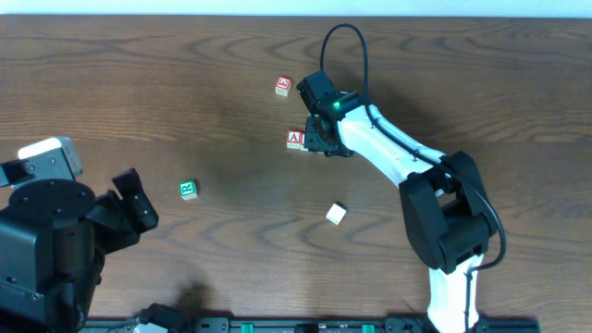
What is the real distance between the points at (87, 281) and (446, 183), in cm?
41.4
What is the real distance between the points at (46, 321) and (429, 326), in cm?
59.0
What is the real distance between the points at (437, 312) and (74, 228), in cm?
54.5
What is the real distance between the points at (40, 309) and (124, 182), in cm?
16.0
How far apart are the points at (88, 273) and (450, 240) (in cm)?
39.0
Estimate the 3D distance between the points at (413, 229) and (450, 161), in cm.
9.6
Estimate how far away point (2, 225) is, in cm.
28.0
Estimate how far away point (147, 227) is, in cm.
46.1
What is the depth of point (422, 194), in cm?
48.6
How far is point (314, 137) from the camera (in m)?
0.838
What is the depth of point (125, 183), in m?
0.438
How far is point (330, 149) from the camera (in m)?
0.833
